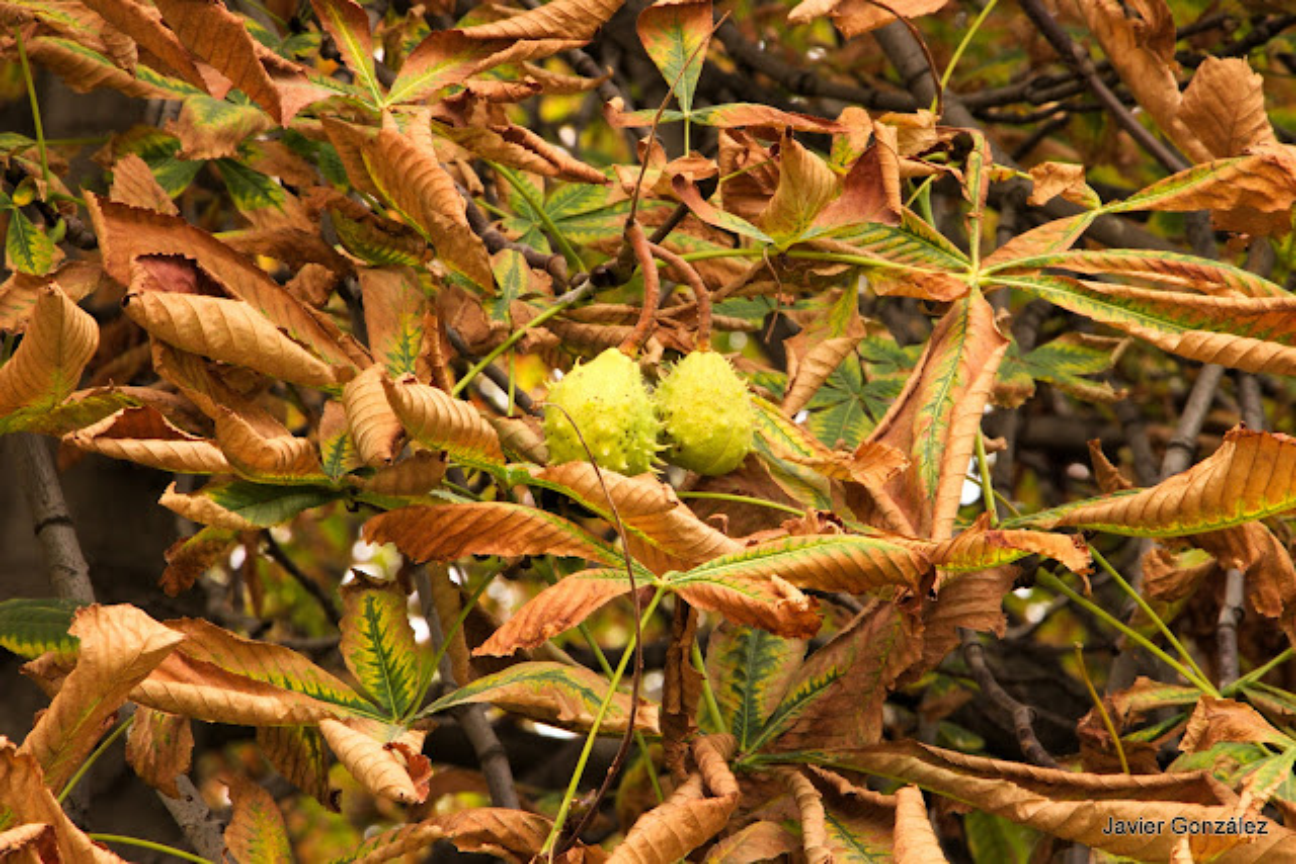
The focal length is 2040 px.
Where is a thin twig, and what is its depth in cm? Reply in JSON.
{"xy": [470, 711], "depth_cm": 107.9}
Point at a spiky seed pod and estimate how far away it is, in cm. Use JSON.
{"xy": [604, 415], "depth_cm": 86.8}
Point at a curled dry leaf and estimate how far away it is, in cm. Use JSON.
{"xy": [484, 533], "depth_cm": 82.8}
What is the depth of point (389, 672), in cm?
89.8
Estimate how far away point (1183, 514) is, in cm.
84.8
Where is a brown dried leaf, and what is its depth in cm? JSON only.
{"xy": [221, 268], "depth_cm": 90.4}
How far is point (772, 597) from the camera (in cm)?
79.0
